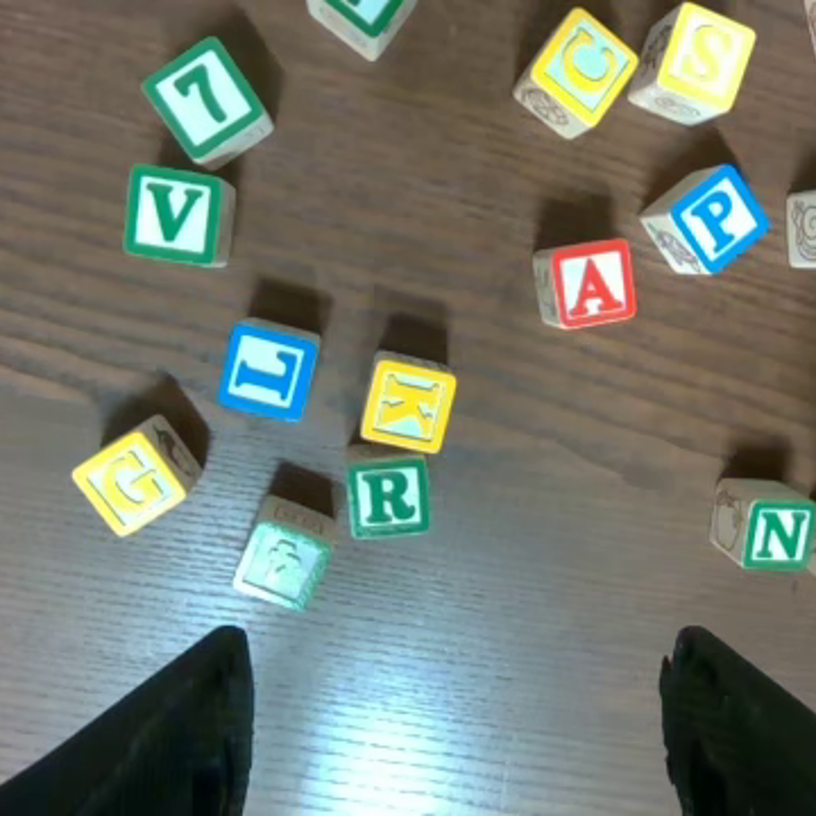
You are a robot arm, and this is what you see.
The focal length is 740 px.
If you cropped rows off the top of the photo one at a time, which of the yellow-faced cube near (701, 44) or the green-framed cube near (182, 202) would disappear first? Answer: the yellow-faced cube
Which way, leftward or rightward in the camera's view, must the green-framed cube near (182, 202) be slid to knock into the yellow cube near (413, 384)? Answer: rightward
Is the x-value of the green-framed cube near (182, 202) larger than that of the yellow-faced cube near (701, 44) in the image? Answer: no
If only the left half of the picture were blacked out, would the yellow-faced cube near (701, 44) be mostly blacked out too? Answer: no
